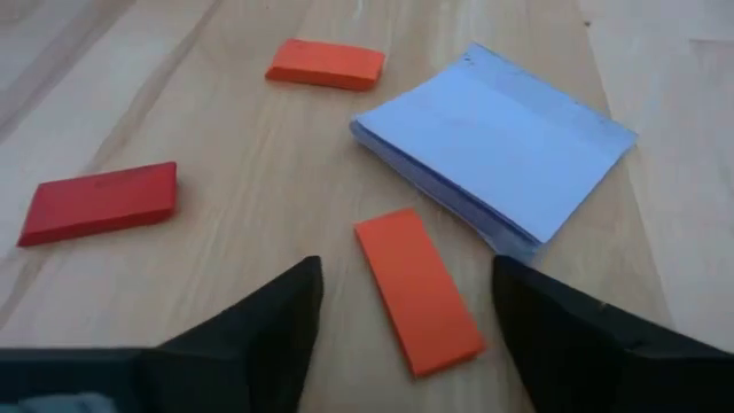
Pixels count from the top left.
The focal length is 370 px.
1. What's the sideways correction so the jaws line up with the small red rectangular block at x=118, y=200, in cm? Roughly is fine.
Left by 8cm
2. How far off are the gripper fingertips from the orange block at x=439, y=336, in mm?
28mm
